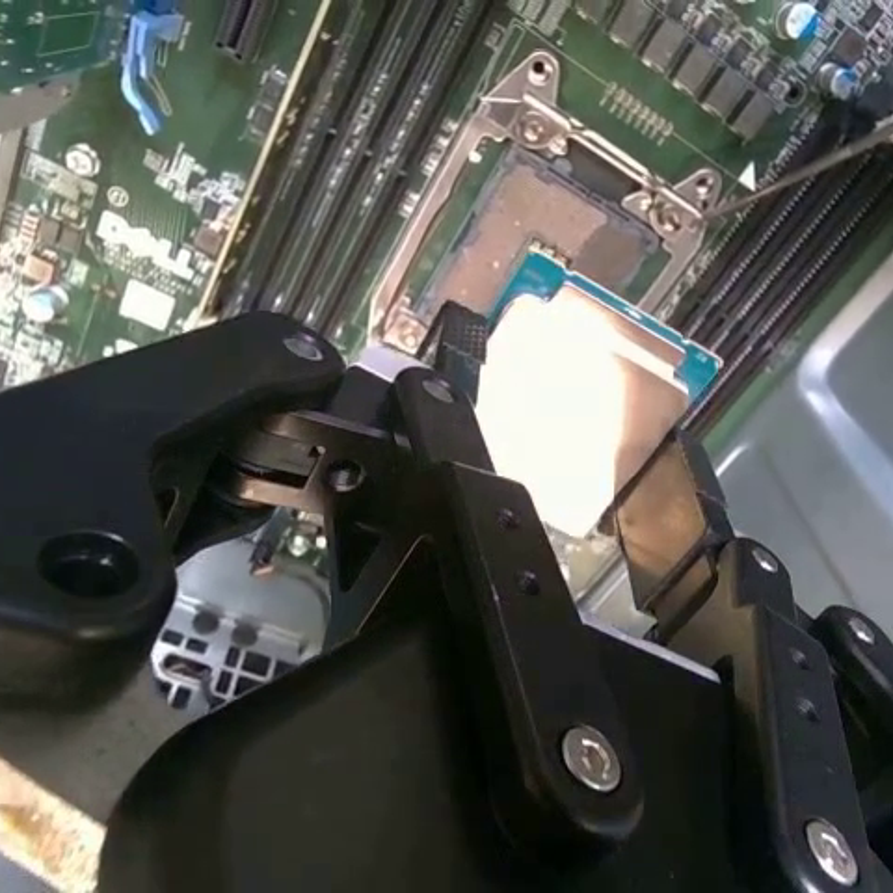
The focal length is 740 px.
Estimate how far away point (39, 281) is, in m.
0.209
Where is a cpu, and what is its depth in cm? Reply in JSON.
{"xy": [577, 391], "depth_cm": 14.7}
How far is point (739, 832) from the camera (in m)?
0.072
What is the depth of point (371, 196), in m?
0.203
